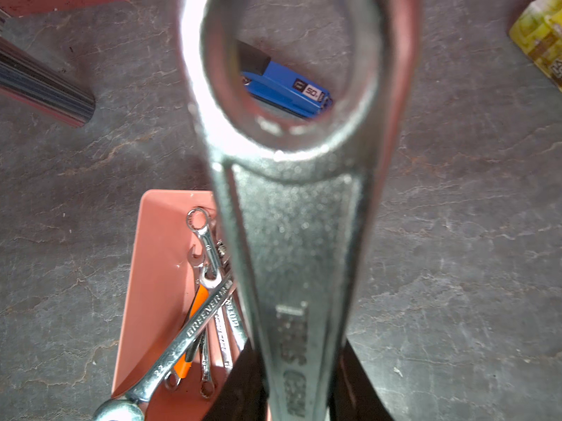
From where this photo was taken, how far away is the point at (509, 374)? Use a full sentence. From where the picture was taken, the point at (509, 374) is about 23.1 cm away.
What's farther from the viewpoint: the point at (549, 86) or the point at (17, 186)? Use a full sentence. In this photo, of the point at (549, 86) and the point at (17, 186), the more distant one is the point at (17, 186).
Estimate how far from the lens the point at (121, 286) is. Use a full sentence. Seen from the camera, the point at (121, 286) lies at a depth of 35.2 cm.
What's the depth of the point at (28, 296) in this frame? Tell me briefly. The scene depth at the point at (28, 296) is 38.5 cm.
What's the depth of the point at (23, 386) in this frame? Use a full sentence. In camera coordinates, the point at (23, 386) has a depth of 36.3 cm.
The point at (296, 107) is how far from the camera? Tell me briefly. The point at (296, 107) sits 31.8 cm from the camera.
what is distance between the point at (121, 286) and the point at (296, 107)
Use a full sentence. The straight-line distance between the point at (121, 286) and the point at (296, 107) is 34.1 cm.
